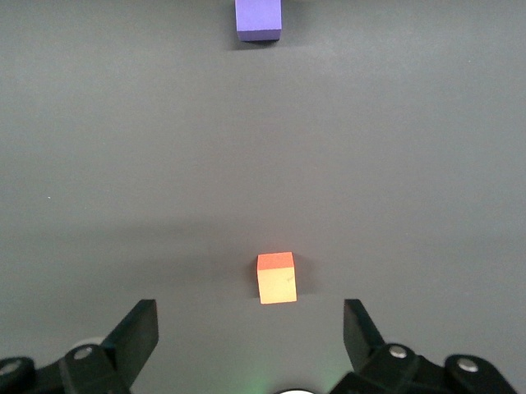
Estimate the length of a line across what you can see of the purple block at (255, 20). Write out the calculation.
Actual span ≈ 6.1 cm
Edge pixels: (236, 20), (280, 20)
Apparent span = 280 - 236 = 44 px
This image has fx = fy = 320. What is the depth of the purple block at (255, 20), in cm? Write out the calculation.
Depth = focal length × actual span / apparent span = 320 × 6.1 / 44 = 44.4 cm
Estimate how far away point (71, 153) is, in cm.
53.4
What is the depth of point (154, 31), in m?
0.49
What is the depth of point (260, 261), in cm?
55.3
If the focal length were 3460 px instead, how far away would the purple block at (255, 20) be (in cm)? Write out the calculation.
Depth = focal length × actual span / apparent span = 3460 × 6.1 / 44 = 479.7 cm
